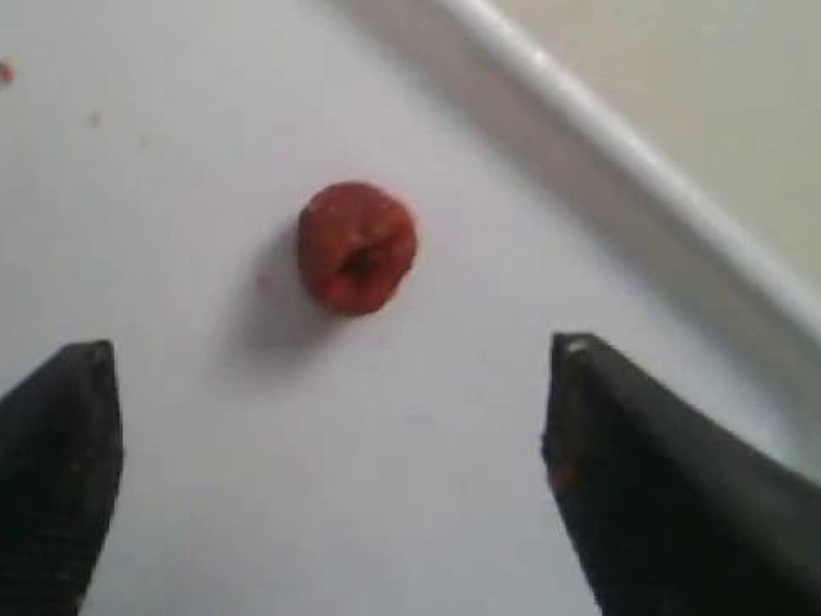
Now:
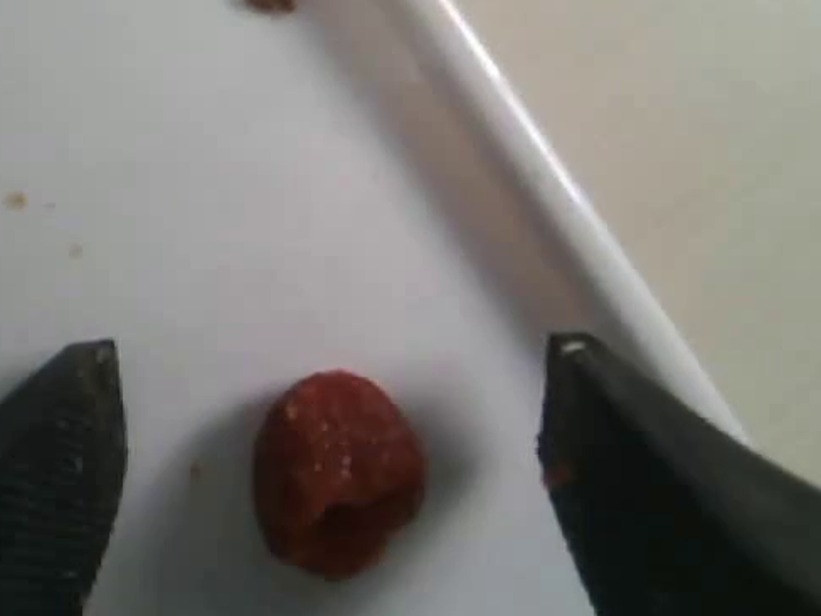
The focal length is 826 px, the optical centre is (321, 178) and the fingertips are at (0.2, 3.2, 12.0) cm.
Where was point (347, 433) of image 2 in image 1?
[353, 208]
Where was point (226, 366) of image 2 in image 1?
[266, 200]
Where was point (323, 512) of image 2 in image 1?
[345, 255]
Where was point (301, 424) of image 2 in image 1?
[322, 212]
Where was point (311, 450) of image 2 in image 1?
[331, 223]
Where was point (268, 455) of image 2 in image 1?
[303, 239]
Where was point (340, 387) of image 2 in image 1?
[346, 188]
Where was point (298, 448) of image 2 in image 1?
[322, 225]
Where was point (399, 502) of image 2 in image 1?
[397, 251]
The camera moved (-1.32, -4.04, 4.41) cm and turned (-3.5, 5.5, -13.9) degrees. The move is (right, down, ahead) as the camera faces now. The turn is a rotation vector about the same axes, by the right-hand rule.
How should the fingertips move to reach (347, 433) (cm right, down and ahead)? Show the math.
In image 1: (353, 208)
Lens distortion: small
Corrected for the turn = (353, 208) rotated by (3.5, -5.5, 13.9) degrees = (272, 155)
Shift in y = 155 - 433 = -278 px
Pixels from centre = 155 - 178 = -23 px
Depth = (focal length * move down - pixels from centre * move ahead) / shift = (826 * (-4.04) - (-23) * 4.41) / (-278) = (-3337.04 - (-101.43)) / (-278) = -3235.61 / (-278) = 11.6 cm
Right of the camera = (x - centre x) * depth / focal length = (347 - 321) * 11.6 / 826 = 0.4 cm
Down from the camera = (y - centre y) * depth / focal length = (433 - 178) * 11.6 / 826 = 3.6 cm
Offset = (right, down, depth) - fingertips = (0.4, 3.6, 11.6) - (0.2, 3.2, 12.0) = (0.2, 0.4, -0.4) cm
If I closed now, would that point be between the fingertips? yes
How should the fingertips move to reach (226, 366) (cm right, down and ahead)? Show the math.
In image 1: (266, 200)
Lens distortion: small
Corrected for the turn = (266, 200) rotated by (3.5, -5.5, 13.9) degrees = (189, 126)
Shift in y = 126 - 366 = -240 px
Pixels from centre = 126 - 178 = -52 px
Depth = (focal length * move down - pixels from centre * move ahead) / shift = (826 * (-4.04) - (-52) * 4.41) / (-240) = (-3337.04 - (-229.32)) / (-240) = -3107.72 / (-240) = 12.9 cm
Right of the camera = (x - centre x) * depth / focal length = (226 - 321) * 12.9 / 826 = -1.5 cm
Down from the camera = (y - centre y) * depth / focal length = (366 - 178) * 12.9 / 826 = 2.9 cm
Offset = (right, down, depth) - fingertips = (-1.5, 2.9, 12.9) - (0.2, 3.2, 12.0) = (-1.7, -0.3, 0.9) cm
If I closed now, would that point be between the fingertips? maybe
